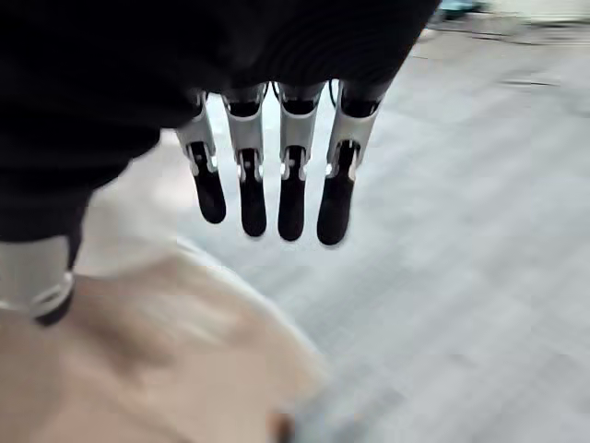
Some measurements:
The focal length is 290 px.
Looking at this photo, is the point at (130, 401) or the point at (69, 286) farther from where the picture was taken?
The point at (130, 401) is farther.
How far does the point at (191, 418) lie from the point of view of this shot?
Estimated at 187 millimetres.
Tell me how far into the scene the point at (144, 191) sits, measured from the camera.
I'd estimate 275 millimetres.
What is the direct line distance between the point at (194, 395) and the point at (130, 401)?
Somewhere around 38 millimetres.
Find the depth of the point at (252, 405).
It's about 205 millimetres away.
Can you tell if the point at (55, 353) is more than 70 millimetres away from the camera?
Yes
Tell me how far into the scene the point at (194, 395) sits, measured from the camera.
Roughly 194 millimetres from the viewpoint.
